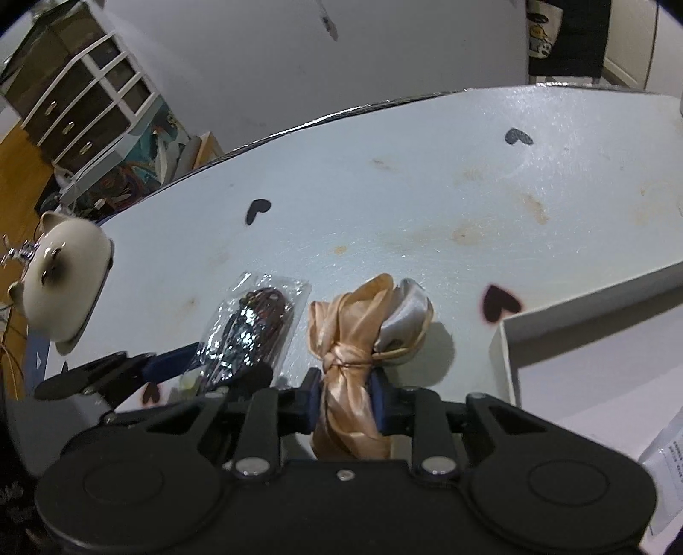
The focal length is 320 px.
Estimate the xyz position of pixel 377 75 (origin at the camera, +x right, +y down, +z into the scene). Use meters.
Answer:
(0.087, -0.666, 0.787)

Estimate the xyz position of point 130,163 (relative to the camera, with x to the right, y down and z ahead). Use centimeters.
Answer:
(-56.4, -34.5, 62.9)

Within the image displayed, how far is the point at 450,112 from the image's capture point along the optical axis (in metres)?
0.278

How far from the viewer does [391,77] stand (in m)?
0.792

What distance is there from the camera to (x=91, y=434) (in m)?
0.103

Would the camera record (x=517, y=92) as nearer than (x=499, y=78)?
Yes

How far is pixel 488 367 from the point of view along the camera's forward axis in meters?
0.177

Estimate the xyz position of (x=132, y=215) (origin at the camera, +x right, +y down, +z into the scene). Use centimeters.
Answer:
(-31.7, -12.0, 37.9)

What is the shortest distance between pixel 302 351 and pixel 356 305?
9.3cm

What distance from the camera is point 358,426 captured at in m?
0.114

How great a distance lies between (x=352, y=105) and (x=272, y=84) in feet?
0.870

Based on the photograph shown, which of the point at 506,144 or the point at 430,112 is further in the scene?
the point at 430,112

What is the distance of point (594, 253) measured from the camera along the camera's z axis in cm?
18.1

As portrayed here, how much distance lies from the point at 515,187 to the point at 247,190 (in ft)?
0.845

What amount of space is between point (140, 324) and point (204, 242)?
111 mm

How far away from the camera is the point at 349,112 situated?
1.044 feet

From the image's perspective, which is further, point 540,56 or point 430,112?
point 540,56

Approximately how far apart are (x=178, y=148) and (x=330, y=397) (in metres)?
1.027

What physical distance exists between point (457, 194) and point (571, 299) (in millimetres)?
137

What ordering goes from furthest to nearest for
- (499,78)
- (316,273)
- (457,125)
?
(499,78) → (457,125) → (316,273)

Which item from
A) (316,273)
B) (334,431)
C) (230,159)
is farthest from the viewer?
(230,159)

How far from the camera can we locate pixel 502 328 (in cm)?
13.3

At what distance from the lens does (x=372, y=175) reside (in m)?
0.268
